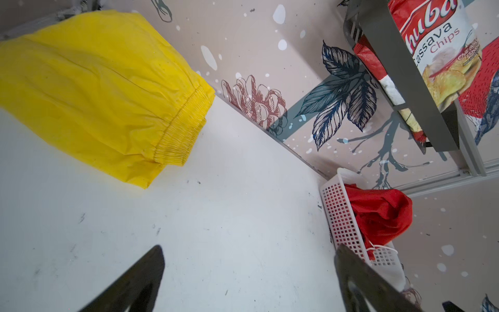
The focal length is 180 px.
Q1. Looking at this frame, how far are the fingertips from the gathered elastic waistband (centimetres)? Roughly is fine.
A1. 30

